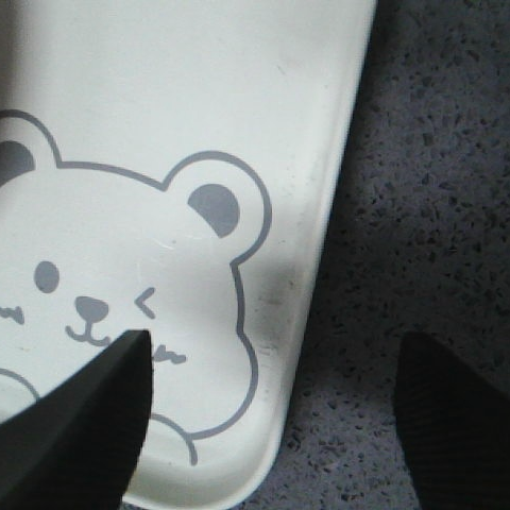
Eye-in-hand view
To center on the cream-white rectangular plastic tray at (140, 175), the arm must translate left.
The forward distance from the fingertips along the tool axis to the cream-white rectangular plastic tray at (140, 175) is 0.053 m.
